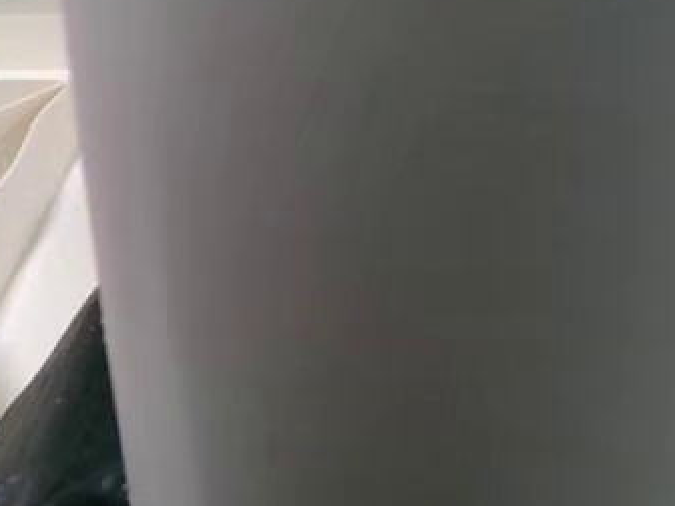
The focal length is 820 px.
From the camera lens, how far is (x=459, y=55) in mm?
45

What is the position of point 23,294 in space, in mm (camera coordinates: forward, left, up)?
(275, 108, -14)

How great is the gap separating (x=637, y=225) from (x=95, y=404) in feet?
0.14

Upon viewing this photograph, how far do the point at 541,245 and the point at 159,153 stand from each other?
25mm

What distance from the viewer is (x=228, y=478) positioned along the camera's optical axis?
0.196 feet

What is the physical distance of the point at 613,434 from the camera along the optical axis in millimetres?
57

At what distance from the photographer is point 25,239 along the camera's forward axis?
30.5cm

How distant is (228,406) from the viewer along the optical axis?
57mm

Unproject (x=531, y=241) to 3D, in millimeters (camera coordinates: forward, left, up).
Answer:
(51, -12, 1)

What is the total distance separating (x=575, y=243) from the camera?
0.05 metres

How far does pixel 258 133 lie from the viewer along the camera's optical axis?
0.05m

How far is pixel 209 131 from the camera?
0.163ft

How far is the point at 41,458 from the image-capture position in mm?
62

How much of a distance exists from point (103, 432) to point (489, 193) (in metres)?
0.04

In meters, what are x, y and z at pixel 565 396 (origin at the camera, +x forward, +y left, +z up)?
(0.055, -0.015, -0.009)

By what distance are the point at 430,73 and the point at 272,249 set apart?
0.01 meters
